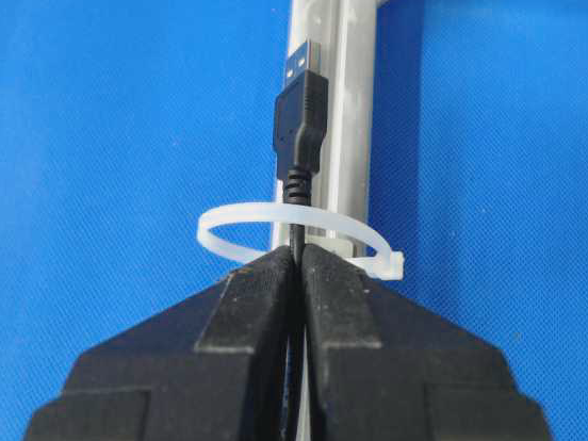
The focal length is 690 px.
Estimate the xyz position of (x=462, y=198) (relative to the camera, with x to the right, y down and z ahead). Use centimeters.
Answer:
(6.1, -0.8, 25.2)

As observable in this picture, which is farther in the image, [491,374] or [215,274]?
[215,274]

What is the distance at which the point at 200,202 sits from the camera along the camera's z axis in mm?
246

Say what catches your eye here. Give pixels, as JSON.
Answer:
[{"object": "wire", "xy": [299, 134]}]

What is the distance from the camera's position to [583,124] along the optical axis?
26.6 centimetres

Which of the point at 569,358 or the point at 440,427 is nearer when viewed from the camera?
the point at 440,427

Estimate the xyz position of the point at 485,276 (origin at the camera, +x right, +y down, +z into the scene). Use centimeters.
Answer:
(6.7, 2.0, 24.2)

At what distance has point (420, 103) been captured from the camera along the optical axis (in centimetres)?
26.5

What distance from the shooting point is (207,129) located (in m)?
0.256

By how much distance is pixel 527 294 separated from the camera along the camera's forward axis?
0.788ft

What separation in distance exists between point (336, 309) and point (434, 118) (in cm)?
16.5

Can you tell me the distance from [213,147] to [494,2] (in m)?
0.131

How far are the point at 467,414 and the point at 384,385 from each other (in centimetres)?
1.1

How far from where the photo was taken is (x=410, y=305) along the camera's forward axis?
11.4 cm

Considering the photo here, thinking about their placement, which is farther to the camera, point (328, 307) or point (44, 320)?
point (44, 320)

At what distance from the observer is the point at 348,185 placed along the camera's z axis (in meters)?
0.225

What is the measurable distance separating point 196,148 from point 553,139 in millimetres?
134

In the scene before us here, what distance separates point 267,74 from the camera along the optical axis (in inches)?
10.51
